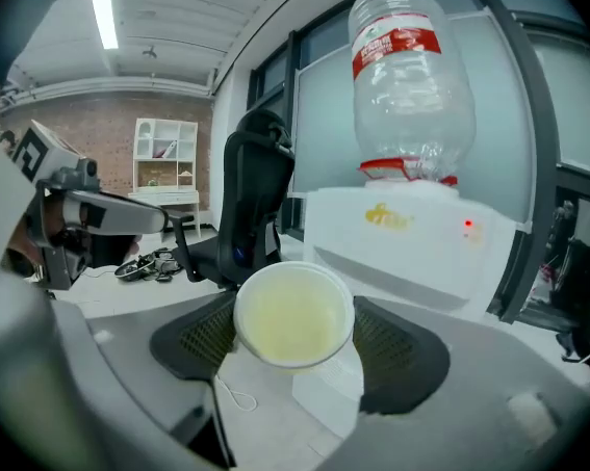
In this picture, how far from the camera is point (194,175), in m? The distance between the lens and point (194,175) is 2.187 m.
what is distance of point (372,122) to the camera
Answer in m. Measured from the camera, point (372,122) is 0.211 m away.
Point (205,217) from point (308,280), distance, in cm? In the real scene, point (205,217) and point (308,280) are separated by 295.1 cm, point to point.
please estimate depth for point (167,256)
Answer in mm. The depth of point (167,256) is 1386 mm.
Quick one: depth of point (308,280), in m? The z-distance from the camera to point (308,280) is 0.101 m.
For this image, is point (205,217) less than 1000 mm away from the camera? no
